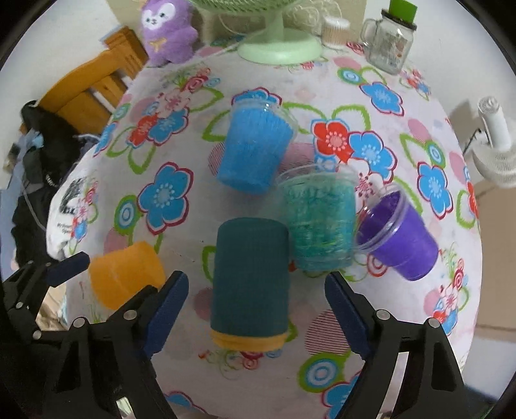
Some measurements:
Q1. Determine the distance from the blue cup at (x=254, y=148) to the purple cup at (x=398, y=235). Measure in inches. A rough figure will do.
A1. 6

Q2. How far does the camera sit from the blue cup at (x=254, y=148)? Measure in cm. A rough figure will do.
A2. 17

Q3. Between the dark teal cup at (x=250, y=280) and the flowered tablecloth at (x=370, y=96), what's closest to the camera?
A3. dark teal cup

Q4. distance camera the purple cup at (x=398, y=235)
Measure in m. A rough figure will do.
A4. 0.13

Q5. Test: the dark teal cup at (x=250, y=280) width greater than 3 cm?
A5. yes

